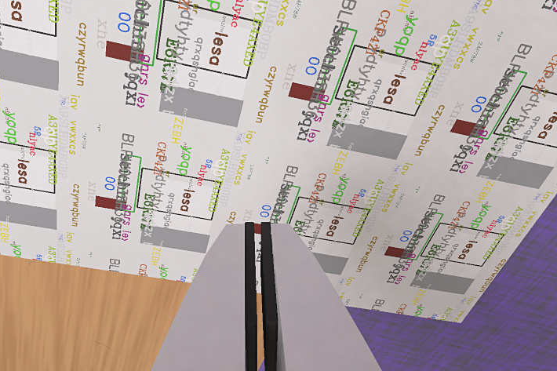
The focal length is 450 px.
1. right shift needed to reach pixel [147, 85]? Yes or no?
No.
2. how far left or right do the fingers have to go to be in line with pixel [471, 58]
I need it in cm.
Right 8.0 cm.
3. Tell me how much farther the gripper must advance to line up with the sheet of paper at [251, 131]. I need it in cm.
Roughly 7.7 cm.
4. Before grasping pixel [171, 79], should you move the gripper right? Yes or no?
No.
